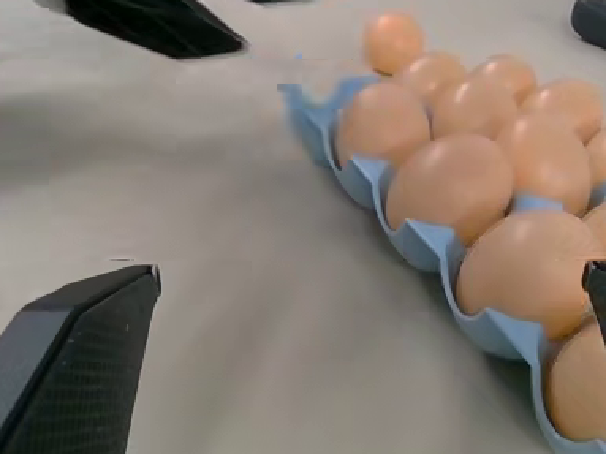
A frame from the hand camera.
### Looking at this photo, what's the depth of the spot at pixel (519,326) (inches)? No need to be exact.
About 7 inches.

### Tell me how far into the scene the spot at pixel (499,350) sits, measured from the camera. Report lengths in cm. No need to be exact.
About 19 centimetres.

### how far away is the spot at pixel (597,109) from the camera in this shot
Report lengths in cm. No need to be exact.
About 29 centimetres.

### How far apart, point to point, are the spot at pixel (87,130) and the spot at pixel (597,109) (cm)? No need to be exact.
About 25 centimetres.

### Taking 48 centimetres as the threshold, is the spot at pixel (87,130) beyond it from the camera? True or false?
False.

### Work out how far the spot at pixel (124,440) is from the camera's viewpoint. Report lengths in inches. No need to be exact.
About 3 inches.

